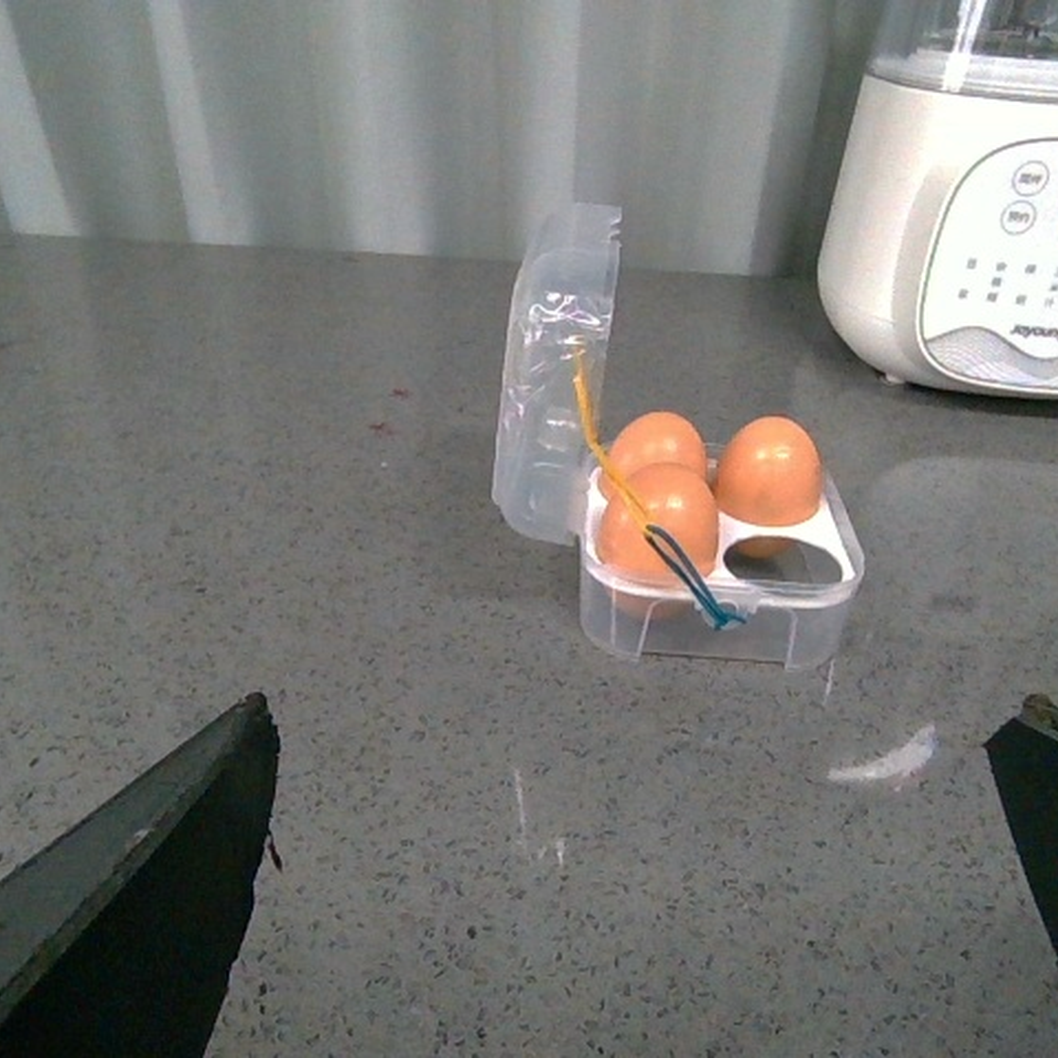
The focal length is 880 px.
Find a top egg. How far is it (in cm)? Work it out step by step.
Position in the image: (770, 463)
Edges: (717, 471), (821, 471)
Size in pixels = 821 - 717 = 104 px
True size: about 3.9 cm
Depth = focal length * true size / size in pixels = 880 * 3.9 / 104 = 33.0 cm
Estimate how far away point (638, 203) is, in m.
0.72
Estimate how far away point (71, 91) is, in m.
0.69
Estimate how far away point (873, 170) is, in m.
0.50
